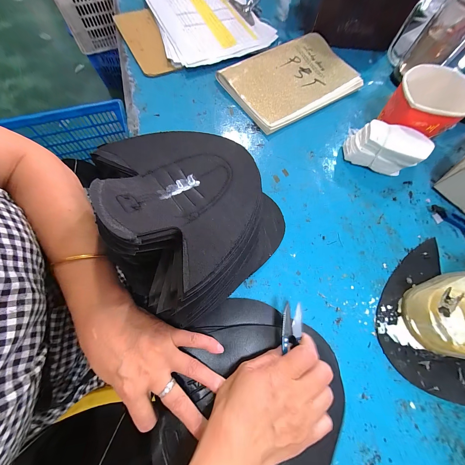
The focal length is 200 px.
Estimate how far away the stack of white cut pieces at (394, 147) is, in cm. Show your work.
Opposite edges: (349, 135), (423, 160)
Physical size ≈ 13.2 cm
Size in pixels = √((423 - 349)² + (160 - 135)²) = 78 px
Depth = focal length · physical size / size in pixels = 200 · 13.2 / 78 = 33.8 cm
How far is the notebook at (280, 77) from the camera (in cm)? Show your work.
Opposite edges: (216, 73), (362, 84)
Physical size ≈ 30.0 cm
Size in pixels = √((362 - 216)² + (84 - 73)²) = 146 px
Depth = focal length · physical size / size in pixels = 200 · 30.0 / 146 = 41.1 cm
